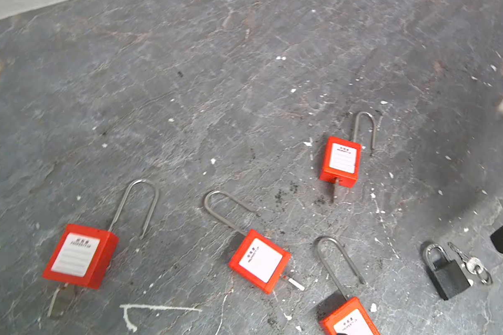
Suppose a bug flipped the camera feed horizontally. Would the black padlock at <450, 280> then show up to the left or right of the red padlock at <342, 157>?
(1) right
(2) left
(2) left
Supposing the image were spun a quarter turn twice, would the red padlock at <342, 157> lie to the left or right of the black padlock at <450, 280>?
(1) left
(2) right
(2) right
Scanning the photo from top to bottom, which of the red padlock at <342, 157> or the black padlock at <450, 280> would you reach last?
(1) the black padlock
(2) the red padlock
(1) the black padlock
Treating the picture as a map oriented with south at the top, which is further south: the red padlock at <342, 157> or the black padlock at <450, 280>?
(1) the black padlock
(2) the red padlock
(2) the red padlock
